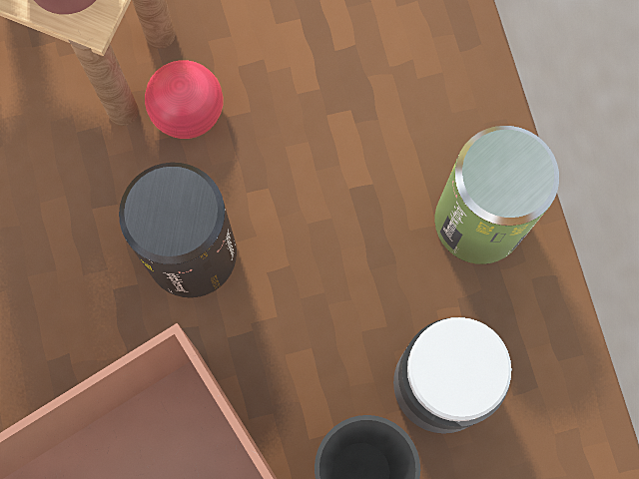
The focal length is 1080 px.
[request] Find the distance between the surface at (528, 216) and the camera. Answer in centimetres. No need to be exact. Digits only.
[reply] 67
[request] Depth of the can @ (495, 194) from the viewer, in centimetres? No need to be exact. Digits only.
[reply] 67
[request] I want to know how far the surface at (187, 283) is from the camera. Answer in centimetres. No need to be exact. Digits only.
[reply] 73
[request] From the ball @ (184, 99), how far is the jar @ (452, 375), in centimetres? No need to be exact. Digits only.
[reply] 27
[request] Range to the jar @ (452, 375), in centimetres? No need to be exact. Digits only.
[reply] 67
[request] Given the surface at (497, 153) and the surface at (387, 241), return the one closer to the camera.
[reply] surface at (497, 153)
